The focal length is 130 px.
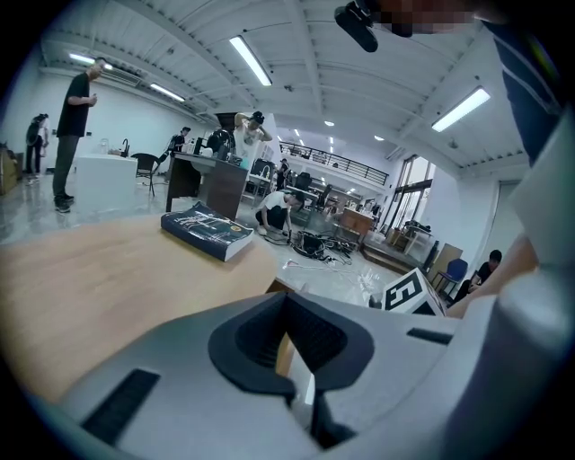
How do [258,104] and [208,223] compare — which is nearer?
[208,223]

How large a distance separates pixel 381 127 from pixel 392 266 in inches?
119.12

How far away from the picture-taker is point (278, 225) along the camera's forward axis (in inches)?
81.76

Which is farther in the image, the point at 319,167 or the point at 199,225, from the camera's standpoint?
the point at 319,167

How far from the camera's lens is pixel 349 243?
2.665m

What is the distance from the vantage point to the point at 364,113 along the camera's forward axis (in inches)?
86.40

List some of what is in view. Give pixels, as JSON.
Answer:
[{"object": "tabletop", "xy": [109, 270]}]

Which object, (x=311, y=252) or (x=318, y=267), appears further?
(x=311, y=252)

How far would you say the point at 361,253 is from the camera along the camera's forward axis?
2.535 meters

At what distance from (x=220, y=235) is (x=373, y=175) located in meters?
5.832

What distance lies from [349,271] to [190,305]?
1754mm

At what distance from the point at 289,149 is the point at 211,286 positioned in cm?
538.3

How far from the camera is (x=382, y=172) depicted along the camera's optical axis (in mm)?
4348

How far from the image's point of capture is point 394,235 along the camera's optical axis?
11.400 ft

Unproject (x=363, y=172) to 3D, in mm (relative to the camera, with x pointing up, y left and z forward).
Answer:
(1998, -2982, 4504)

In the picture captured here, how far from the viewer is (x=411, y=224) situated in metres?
2.822

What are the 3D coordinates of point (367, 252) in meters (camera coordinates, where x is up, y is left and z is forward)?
(-0.540, -1.657, 2.413)

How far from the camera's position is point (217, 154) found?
3.434ft
